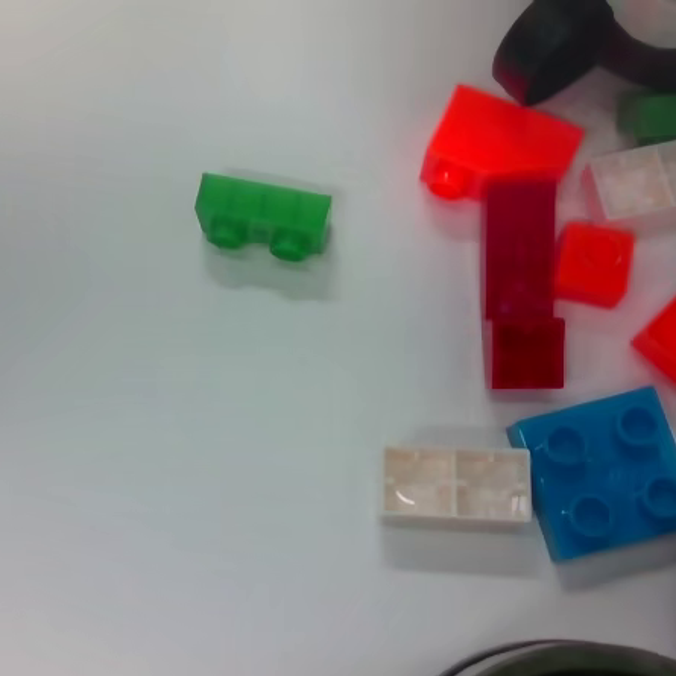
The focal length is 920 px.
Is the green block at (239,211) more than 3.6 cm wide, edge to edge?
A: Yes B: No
B
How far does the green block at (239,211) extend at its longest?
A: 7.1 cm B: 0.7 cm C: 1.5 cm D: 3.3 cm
D
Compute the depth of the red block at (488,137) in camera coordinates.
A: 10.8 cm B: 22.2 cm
B
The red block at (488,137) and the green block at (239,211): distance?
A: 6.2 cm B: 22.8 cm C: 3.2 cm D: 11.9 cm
A
